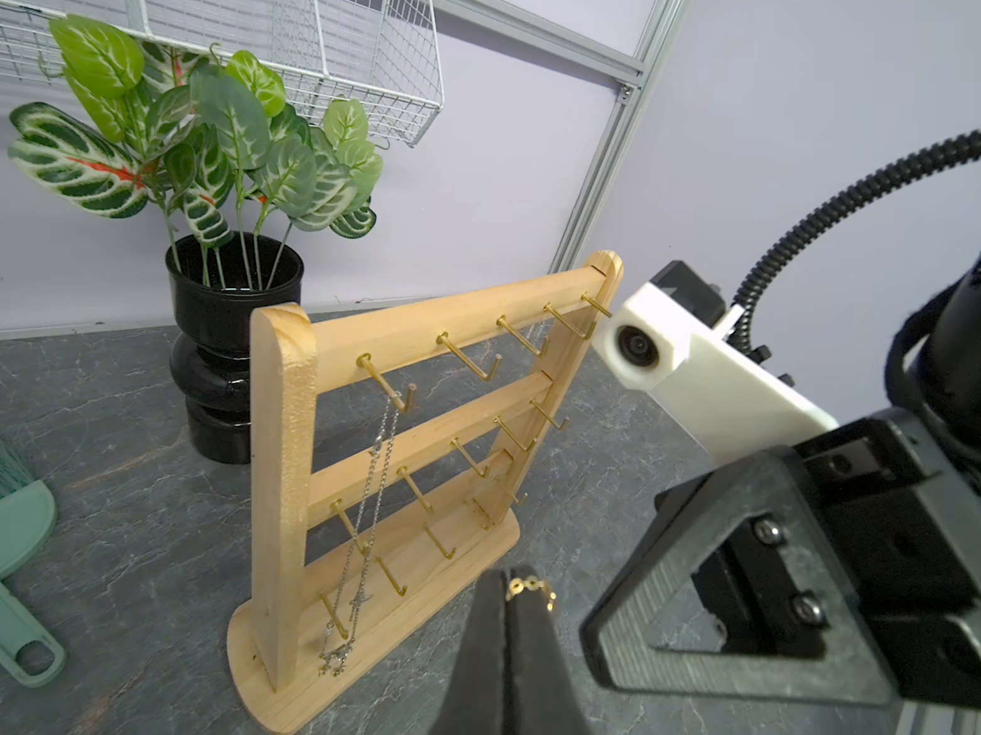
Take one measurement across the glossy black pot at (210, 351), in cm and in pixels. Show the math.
True span ≈ 19.3 cm
Edges: (233, 237), (242, 463)
Span in pixels = √((242 − 233)² + (463 − 237)²) = 226 px
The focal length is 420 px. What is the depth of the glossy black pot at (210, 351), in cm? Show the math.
Distance from the camera = focal length × true span ÷ span in pixels = 420 × 19.3 ÷ 226 = 35.9 cm
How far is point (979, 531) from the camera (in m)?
0.110
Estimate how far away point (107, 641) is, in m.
0.282
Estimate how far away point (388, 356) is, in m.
0.179
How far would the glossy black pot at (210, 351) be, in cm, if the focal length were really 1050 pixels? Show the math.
Distance from the camera = focal length × true span ÷ span in pixels = 1050 × 19.3 ÷ 226 = 89.7 cm
